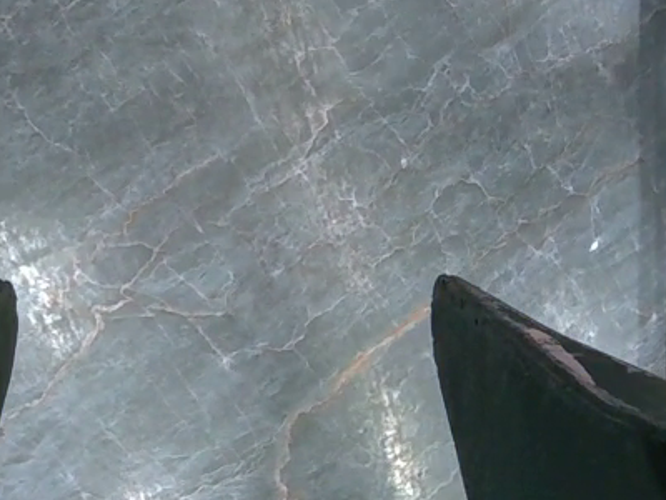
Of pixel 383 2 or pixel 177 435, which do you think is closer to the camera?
pixel 383 2

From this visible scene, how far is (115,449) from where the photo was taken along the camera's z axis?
266 millimetres

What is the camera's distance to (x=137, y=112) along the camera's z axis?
226 millimetres

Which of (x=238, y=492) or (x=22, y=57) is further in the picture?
(x=238, y=492)

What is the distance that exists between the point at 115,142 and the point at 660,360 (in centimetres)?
28.5

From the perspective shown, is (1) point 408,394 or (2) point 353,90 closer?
(2) point 353,90

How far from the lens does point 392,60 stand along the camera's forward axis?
0.258m

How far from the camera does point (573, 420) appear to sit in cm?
9.3

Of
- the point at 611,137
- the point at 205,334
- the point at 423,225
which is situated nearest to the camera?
the point at 205,334

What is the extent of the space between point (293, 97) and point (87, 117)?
7.1 cm

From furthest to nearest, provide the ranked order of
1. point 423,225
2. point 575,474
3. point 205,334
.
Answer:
point 423,225, point 205,334, point 575,474

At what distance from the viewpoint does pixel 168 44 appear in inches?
8.75

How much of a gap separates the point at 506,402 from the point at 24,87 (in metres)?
0.169

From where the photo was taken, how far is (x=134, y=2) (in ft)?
0.700

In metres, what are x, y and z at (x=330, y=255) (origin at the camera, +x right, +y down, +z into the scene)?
(-0.002, 0.002, 0.276)

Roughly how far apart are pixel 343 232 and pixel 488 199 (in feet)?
0.208

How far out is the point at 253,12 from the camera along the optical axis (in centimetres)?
23.1

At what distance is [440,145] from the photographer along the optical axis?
0.279 metres

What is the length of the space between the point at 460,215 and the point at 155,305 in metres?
0.125

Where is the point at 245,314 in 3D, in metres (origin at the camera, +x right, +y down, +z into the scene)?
(-0.033, 0.024, 0.269)

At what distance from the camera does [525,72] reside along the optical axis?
0.284 m

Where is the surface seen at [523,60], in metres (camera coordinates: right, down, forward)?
(0.071, -0.072, 0.282)
